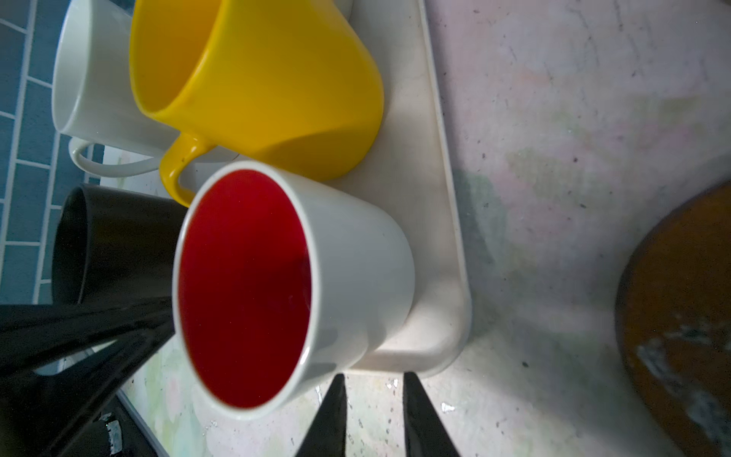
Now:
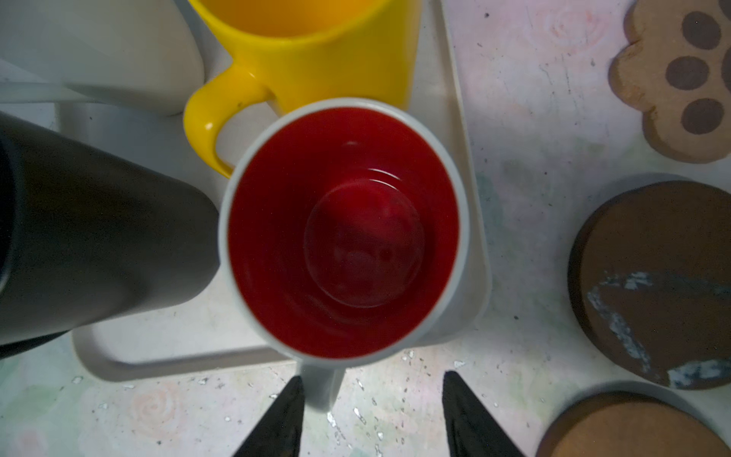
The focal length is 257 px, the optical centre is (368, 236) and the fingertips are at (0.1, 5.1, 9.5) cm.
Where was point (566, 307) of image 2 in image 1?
[611, 363]
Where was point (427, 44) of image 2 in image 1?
[412, 35]
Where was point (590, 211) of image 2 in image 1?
[663, 211]
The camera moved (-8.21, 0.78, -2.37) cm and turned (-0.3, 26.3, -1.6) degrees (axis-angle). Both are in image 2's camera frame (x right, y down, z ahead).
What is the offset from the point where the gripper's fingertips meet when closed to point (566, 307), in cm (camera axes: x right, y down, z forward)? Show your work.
In image 1: (611, 363)
Lens distortion: small
Without the rotation = (611, 363) rotated by (0.3, -26.3, 1.6) degrees = (444, 335)
Disparity in x = 444 − 566 = -122 px
Pixels from centre = 444 − 368 = 76 px
Depth = (focal length × move right − pixels from centre × move ahead) / disparity = (257 × (-8.21) − 76 × (-2.37)) / (-122) = (-2109.97 − (-180.12)) / (-122) = -1929.85 / (-122) = 15.8 cm
Right of the camera ≈ 12.2 cm
Down from the camera ≈ 4.1 cm
From the fingertips = (right, down, depth) − fingertips = (12.2, 4.1, 15.8) − (0.1, 5.1, 9.5) = (12.1, -1.0, 6.3) cm
Between the fingers? no
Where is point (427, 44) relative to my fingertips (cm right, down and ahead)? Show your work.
In image 1: (412, 35)
Lens distortion: small
Without the rotation = (412, 35) rotated by (0.3, -26.3, 1.6) degrees = (297, 28)
Disparity in x = 297 − 427 = -130 px
Pixels from centre = 297 − 368 = -71 px
Depth = (focal length × move right − pixels from centre × move ahead) / disparity = (257 × (-8.21) − (-71) × (-2.37)) / (-130) = (-2109.97 − 168.27) / (-130) = -2278.24 / (-130) = 17.5 cm
Right of the camera ≈ 4.0 cm
Down from the camera ≈ -12.2 cm
From the fingertips = (right, down, depth) − fingertips = (4.0, -12.2, 17.5) − (0.1, 5.1, 9.5) = (3.9, -17.3, 8.0) cm
Between the fingers? no
